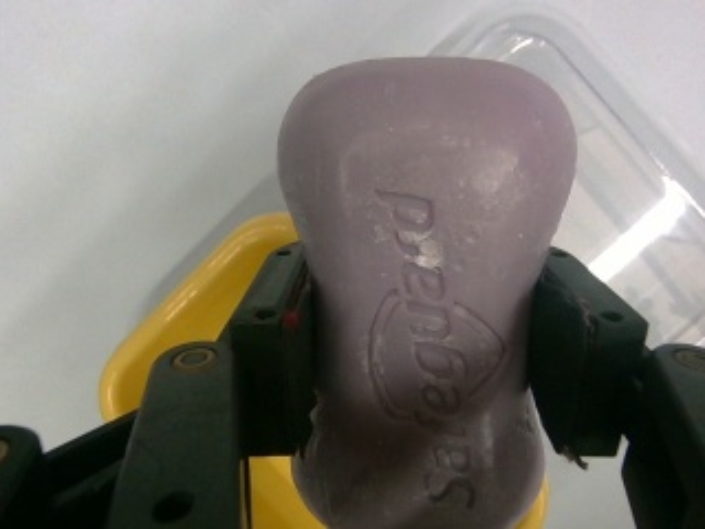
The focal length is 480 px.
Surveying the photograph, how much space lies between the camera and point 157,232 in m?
0.184

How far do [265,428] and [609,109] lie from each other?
15.2cm

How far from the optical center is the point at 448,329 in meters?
0.079

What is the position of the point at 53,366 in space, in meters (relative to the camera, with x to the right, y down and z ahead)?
(-0.120, 0.041, 0.197)

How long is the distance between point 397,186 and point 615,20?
0.427ft

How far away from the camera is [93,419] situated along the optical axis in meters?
0.199

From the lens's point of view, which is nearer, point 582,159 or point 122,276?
point 582,159

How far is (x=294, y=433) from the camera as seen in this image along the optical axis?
0.252ft

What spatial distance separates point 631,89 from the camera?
0.513 feet

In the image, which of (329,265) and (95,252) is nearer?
(329,265)

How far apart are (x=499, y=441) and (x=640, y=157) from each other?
127mm

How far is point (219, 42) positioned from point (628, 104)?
0.143 metres

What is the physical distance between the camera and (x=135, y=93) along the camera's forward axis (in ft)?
0.581

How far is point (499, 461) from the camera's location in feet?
0.264

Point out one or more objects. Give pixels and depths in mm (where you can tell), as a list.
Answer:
- clear lid (666, 208)
- yellow tray (164, 340)
- purple soap bar (426, 287): 78 mm

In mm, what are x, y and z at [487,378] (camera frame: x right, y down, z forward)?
(23, 19, 79)

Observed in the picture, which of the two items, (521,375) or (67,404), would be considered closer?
(521,375)

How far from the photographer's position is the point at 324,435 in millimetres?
86
